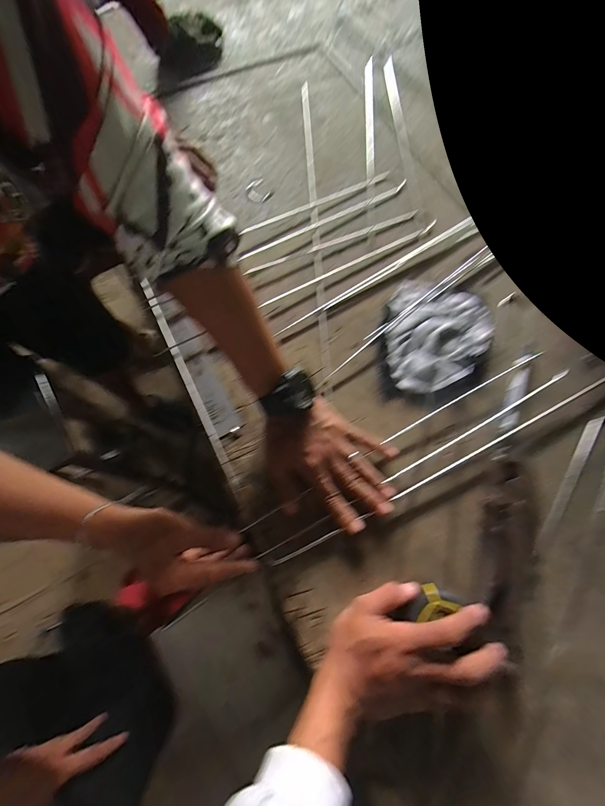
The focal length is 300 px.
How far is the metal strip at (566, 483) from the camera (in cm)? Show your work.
Edge pixels: (598, 417), (540, 550)
Real span ≈ 18.3 cm
Span in the image = √((598 - 540)² + (550 - 417)²) = 145 px
Depth = focal length · real span / span in the image = 300 · 18.3 / 145 = 37.9 cm
